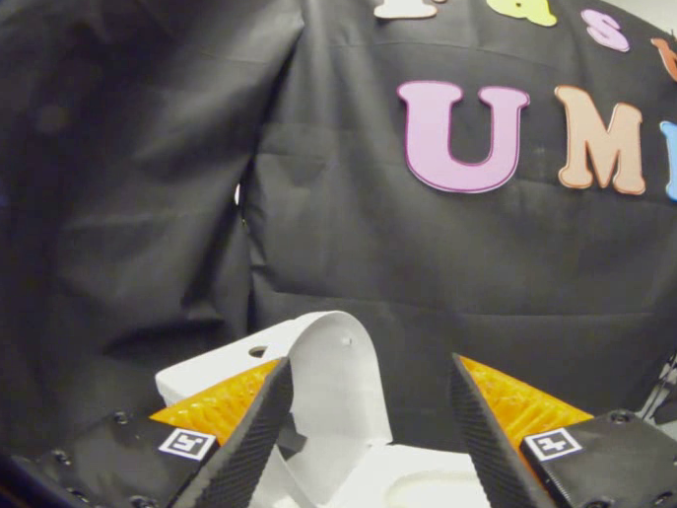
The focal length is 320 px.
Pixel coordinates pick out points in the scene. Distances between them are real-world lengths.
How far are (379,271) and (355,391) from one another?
31.3 centimetres

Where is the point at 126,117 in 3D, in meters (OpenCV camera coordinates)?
(-0.350, -0.237, 0.390)

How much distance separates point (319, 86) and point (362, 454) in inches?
37.07

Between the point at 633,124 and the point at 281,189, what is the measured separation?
977mm

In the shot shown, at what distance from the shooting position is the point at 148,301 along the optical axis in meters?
0.447

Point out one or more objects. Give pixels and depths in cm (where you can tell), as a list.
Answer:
- tank (216,370): 38.7 cm
- small white toilet (373,502)
- seat (433,497)

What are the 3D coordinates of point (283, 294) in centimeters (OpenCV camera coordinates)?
(-13.2, 11.0, 75.3)

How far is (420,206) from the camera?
69.0cm

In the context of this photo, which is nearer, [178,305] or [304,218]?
[178,305]

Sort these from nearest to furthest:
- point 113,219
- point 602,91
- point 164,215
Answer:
1. point 113,219
2. point 164,215
3. point 602,91

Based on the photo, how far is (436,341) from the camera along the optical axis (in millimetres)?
721

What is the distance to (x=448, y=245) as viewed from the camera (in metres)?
0.684

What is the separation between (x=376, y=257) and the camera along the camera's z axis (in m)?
0.727

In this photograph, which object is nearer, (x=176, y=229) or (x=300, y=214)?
(x=176, y=229)

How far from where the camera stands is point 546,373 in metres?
0.672

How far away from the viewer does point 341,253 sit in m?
0.739

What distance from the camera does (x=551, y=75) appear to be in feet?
1.848

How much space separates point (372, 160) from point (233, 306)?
0.483m
